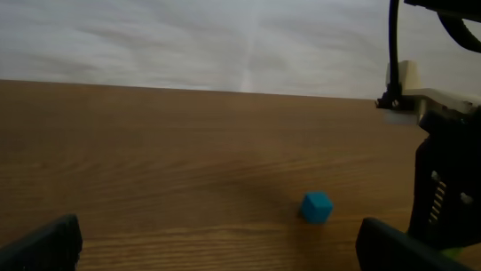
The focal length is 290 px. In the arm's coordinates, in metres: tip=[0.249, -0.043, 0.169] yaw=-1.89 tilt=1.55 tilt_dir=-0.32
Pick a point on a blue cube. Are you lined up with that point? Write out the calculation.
Blue cube: at (317, 207)
Where the gripper would land if lowered straight down: below the picture
Gap right in the picture ≈ 0.137 m
Gap up in the picture ≈ 0.201 m
Picture right, in the arm's axes = (cos(yaw), sin(yaw)) = (cos(-1.89), sin(-1.89)) = (-0.314, -0.949)
Picture up, in the arm's axes = (-sin(yaw), cos(yaw)) = (0.949, -0.314)
Move = gap right × picture right + gap up × picture up = 0.137 × (-0.314, -0.949) + 0.201 × (0.949, -0.314) = (0.148, -0.193) m
Target = tip + move = (0.249, -0.043) + (0.148, -0.193) = (0.397, -0.236) m
Length of the move = √(0.148² + (-0.193)²) = 0.243 m
Lined up (within 0.02 m)? 0.243 ≥ 0.02, so no
